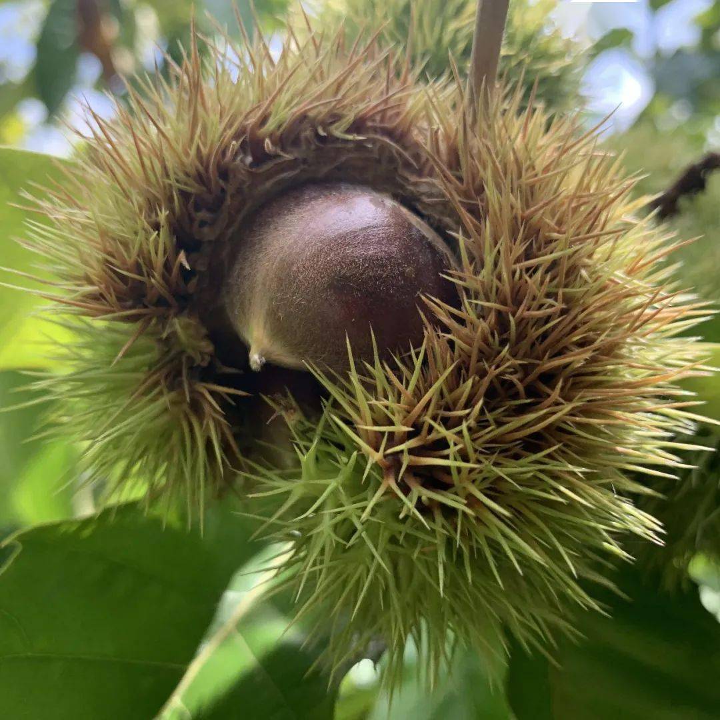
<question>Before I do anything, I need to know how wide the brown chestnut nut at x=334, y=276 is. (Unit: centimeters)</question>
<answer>2.7 centimeters, roughly.</answer>
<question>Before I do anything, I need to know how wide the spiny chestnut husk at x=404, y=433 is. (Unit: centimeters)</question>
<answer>8.3 centimeters, roughly.</answer>
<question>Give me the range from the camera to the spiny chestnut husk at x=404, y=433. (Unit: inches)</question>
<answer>Its depth is about 4.6 inches.</answer>
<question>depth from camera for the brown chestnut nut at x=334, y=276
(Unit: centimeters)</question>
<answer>Looks like 12.2 centimeters.</answer>
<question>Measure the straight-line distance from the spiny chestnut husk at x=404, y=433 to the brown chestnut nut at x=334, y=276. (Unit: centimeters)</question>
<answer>approx 2.0 centimeters</answer>
